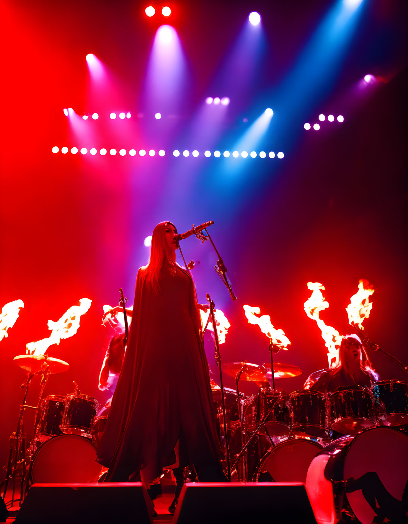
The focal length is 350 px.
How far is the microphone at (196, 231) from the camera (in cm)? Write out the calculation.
Edges: (174, 238), (213, 222)
Actual size across the view ≈ 36.8 cm
Size in pixels = √((213 - 174)² + (238 - 222)²) = 42 px
Distance from the camera = focal length × actual size / size in pixels = 350 × 36.8 / 42 = 306.7 cm
